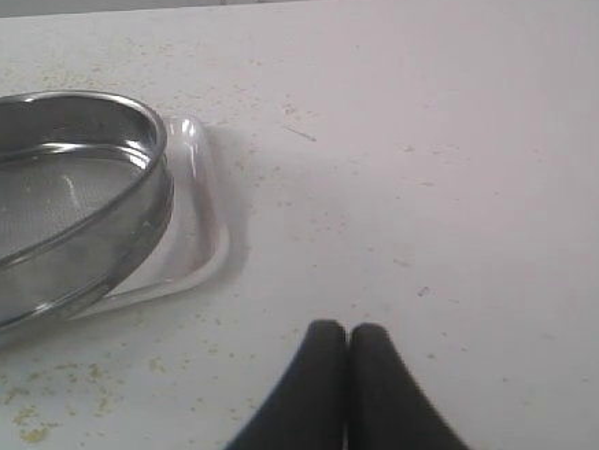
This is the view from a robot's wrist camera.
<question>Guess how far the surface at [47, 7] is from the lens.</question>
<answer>106.7 cm.</answer>
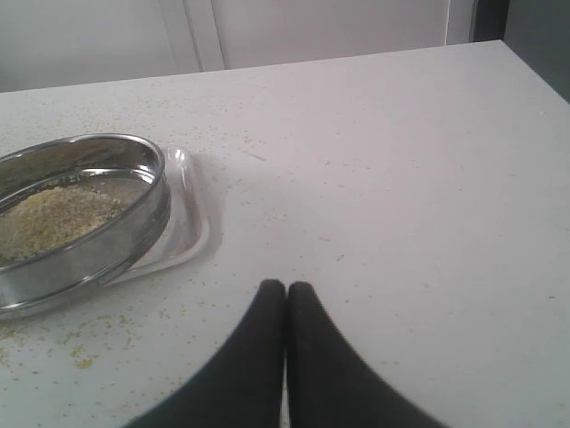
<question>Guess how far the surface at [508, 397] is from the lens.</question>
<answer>26.0 cm.</answer>
